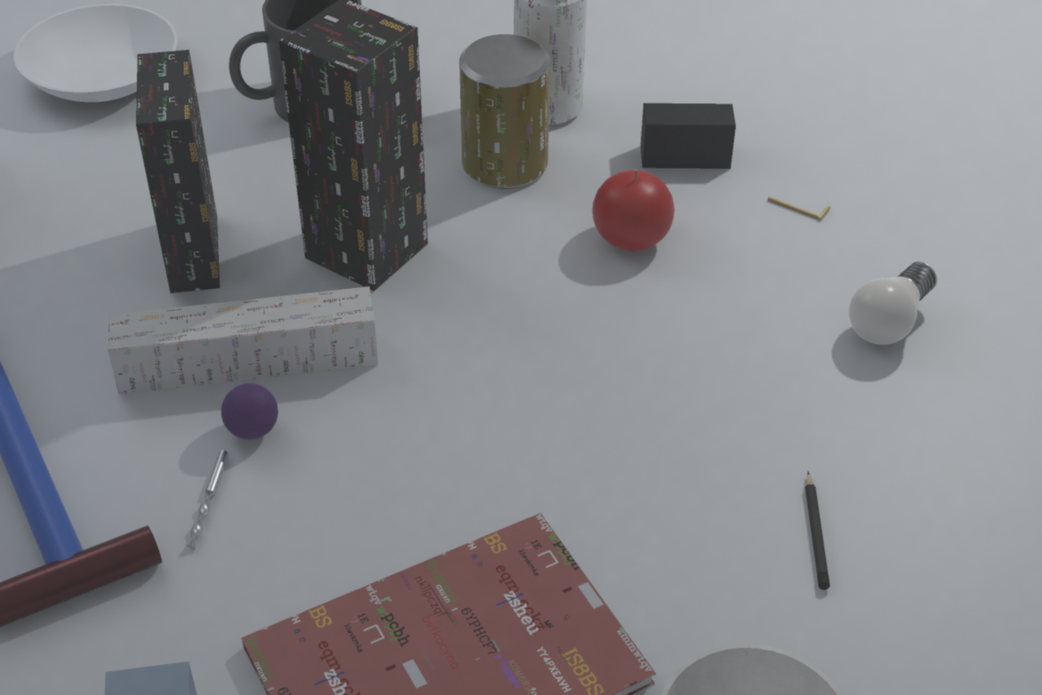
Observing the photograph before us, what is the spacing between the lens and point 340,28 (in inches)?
43.55

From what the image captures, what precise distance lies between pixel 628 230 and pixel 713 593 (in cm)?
33.0

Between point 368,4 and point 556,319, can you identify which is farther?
point 368,4

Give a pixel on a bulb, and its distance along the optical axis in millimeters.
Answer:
(890, 304), 1134 millimeters

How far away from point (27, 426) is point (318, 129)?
0.970 ft

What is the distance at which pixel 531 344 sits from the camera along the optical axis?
1166 millimetres

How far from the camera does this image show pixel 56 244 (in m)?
1.248

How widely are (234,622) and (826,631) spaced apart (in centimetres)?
37.6

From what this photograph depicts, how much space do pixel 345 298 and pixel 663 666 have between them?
36.5 cm

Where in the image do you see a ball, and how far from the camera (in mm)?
[249,411], 1067 mm

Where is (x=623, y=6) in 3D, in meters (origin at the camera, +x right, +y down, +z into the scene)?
(0.100, -0.334, 1.513)

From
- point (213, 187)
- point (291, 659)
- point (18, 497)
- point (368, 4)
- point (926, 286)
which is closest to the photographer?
point (291, 659)

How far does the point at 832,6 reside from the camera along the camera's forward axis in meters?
1.516

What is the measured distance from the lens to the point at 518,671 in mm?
942

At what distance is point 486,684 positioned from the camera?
93.5cm

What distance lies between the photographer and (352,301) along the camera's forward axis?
44.58 inches

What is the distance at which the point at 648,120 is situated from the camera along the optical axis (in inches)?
51.09

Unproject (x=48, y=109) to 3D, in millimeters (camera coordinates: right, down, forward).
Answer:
(-424, -214, 1383)

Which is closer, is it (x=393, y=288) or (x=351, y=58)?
(x=351, y=58)
